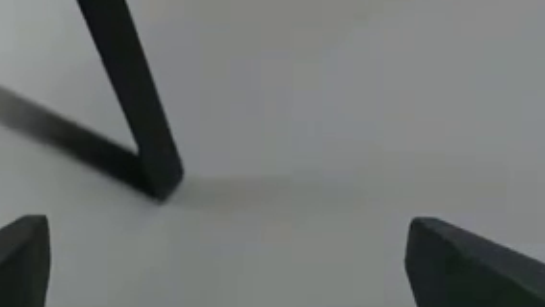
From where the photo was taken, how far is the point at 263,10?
223 millimetres

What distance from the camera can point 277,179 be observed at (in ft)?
0.583

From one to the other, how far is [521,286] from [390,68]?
12.4 centimetres

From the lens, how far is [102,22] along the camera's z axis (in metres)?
0.129

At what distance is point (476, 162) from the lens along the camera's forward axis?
6.90 inches

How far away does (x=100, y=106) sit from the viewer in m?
0.202

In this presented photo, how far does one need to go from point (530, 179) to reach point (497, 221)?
0.016 metres

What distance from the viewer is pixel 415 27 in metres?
0.209

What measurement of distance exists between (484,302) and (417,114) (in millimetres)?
103

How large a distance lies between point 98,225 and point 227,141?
4.6cm

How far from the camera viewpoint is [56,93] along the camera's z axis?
0.686 feet

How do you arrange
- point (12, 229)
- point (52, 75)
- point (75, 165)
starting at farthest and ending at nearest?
point (52, 75) → point (75, 165) → point (12, 229)

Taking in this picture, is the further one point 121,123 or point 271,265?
point 121,123

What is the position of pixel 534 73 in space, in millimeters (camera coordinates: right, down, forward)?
(74, -23, 192)

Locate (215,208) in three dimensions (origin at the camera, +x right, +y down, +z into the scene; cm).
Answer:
(-1.6, 1.5, 17.3)

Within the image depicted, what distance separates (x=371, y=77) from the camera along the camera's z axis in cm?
19.8

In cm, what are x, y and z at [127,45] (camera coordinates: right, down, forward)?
(-3.3, -2.4, 13.7)

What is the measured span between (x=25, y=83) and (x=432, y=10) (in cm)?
14.2

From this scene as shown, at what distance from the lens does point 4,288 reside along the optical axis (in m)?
0.080

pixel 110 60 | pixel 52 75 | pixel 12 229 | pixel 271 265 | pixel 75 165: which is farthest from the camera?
pixel 52 75

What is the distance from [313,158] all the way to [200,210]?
35mm

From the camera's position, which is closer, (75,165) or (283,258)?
(283,258)
